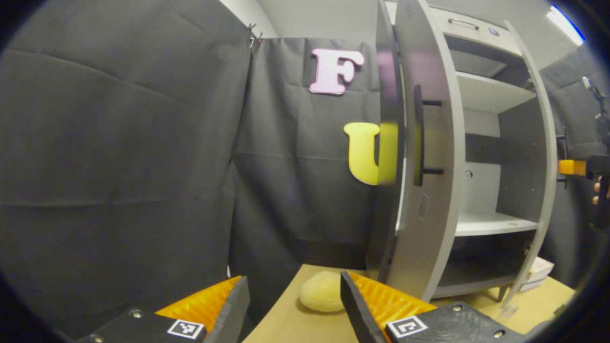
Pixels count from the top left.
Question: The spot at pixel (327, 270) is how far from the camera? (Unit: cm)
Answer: 88.4

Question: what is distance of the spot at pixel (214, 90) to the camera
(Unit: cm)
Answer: 83.4

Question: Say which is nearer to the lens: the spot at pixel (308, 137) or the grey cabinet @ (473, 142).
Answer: grey cabinet @ (473, 142)

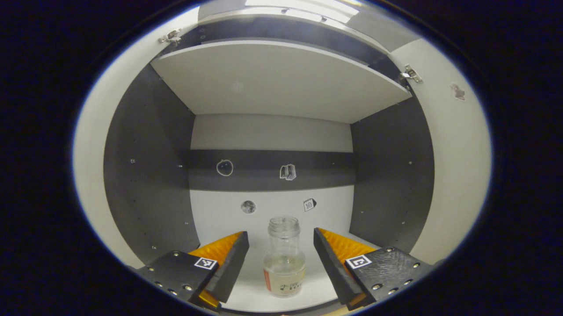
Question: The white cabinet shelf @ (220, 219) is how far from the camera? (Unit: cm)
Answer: 32.0

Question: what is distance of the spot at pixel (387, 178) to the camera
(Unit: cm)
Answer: 28.3

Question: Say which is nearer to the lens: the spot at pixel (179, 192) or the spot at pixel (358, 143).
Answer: spot at pixel (179, 192)

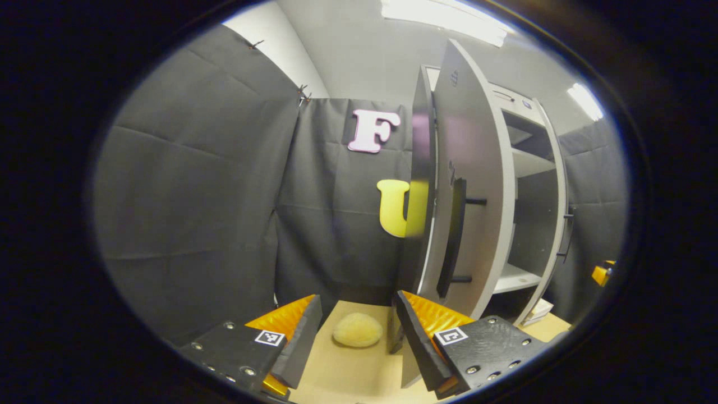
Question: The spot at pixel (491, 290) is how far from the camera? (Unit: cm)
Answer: 11.8

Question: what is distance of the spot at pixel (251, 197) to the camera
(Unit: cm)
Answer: 69.1

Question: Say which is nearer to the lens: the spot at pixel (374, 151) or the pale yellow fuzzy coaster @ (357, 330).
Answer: pale yellow fuzzy coaster @ (357, 330)

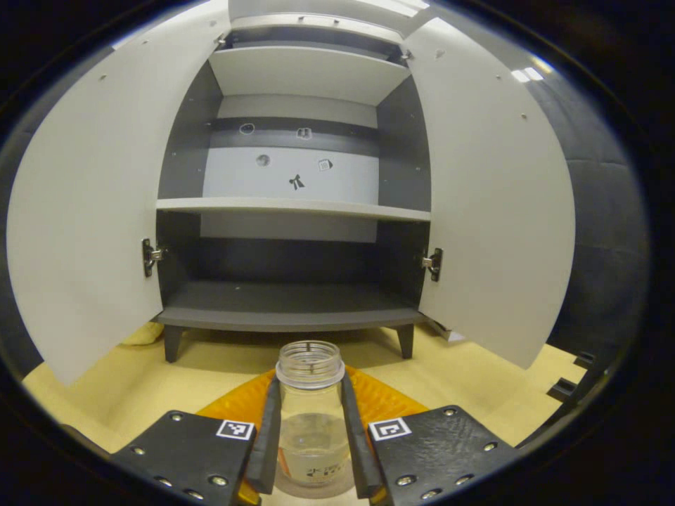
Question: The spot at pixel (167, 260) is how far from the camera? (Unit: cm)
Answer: 31.9

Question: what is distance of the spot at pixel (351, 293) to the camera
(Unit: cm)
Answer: 51.8

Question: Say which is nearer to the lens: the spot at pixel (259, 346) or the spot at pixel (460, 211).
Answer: spot at pixel (460, 211)

